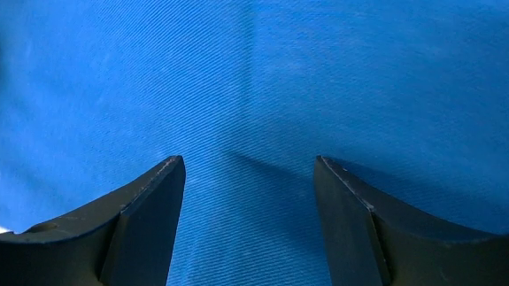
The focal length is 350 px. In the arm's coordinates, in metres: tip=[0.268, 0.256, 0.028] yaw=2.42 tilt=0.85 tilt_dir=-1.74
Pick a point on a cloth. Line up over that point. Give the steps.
Cloth: at (249, 41)
Spot straight below the gripper: (262, 156)
Gap right in the picture ≈ -0.007 m
Gap up in the picture ≈ 0.052 m
Picture right, in the arm's axes = (cos(yaw), sin(yaw)) = (cos(2.42), sin(2.42)) = (-0.751, 0.661)
Picture up, in the arm's axes = (-sin(yaw), cos(yaw)) = (-0.661, -0.751)
Move = gap right * picture right + gap up * picture up = -0.007 * (-0.751, 0.661) + 0.052 * (-0.661, -0.751) = (-0.029, -0.044) m
New position = tip + move = (0.268, 0.256) + (-0.029, -0.044) = (0.239, 0.212) m
Distance to move = sqrt((-0.029)^2 + (-0.044)^2) = 0.053 m
Lined up already (within 0.02 m)? 0.053 >= 0.02, so no
